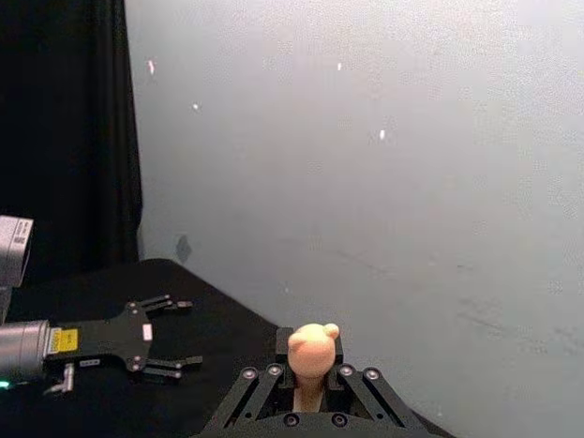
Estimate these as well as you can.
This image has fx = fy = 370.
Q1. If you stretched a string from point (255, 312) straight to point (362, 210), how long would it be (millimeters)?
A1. Best guess: 328 millimeters.

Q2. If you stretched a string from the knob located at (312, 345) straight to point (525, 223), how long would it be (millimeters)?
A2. Best guess: 346 millimeters.

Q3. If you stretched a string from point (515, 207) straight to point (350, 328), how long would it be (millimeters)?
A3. Best guess: 295 millimeters.

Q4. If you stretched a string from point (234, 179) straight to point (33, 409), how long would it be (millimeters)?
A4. Best guess: 456 millimeters.

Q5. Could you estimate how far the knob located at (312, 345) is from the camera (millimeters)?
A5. Around 133 millimeters.

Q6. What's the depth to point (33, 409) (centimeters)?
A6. It's roughly 45 centimeters from the lens.

